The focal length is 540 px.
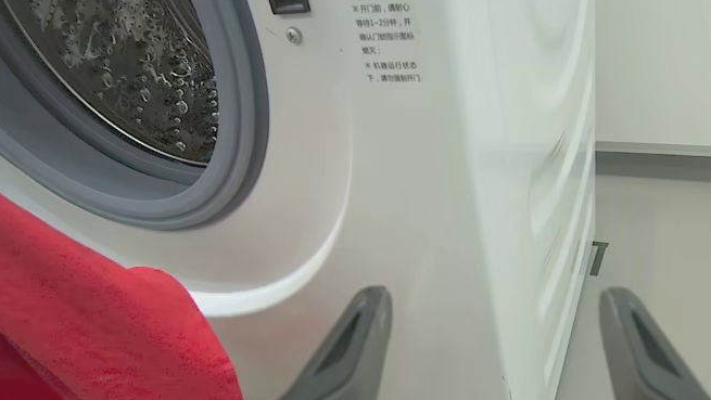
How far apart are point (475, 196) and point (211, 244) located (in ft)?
0.83

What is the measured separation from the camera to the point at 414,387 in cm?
43.7

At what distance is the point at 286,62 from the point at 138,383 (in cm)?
20.6

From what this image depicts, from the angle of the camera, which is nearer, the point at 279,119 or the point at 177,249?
the point at 279,119

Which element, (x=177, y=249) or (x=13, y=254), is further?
(x=177, y=249)

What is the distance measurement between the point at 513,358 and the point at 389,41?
250 mm

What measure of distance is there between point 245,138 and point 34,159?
0.24 meters

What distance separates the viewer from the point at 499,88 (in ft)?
1.09

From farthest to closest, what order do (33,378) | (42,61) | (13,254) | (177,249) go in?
(42,61) → (177,249) → (33,378) → (13,254)

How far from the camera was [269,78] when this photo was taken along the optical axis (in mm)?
359

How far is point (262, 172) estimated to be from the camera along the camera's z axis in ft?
1.33

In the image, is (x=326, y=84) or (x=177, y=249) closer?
(x=326, y=84)

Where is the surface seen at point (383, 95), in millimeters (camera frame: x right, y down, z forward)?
(15, -55, 302)

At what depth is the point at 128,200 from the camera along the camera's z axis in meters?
0.50

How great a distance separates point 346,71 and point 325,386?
0.790 ft

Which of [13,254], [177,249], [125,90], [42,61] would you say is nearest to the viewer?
[13,254]

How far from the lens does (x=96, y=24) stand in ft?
2.24

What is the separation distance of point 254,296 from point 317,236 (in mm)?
108

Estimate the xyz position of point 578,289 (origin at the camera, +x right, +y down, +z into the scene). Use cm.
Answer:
(29.8, 11.7, 67.9)

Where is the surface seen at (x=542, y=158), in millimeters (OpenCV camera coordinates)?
(153, -37, 437)

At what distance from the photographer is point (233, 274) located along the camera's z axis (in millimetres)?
483

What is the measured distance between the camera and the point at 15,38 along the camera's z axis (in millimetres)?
559

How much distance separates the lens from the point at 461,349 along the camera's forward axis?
0.39 m
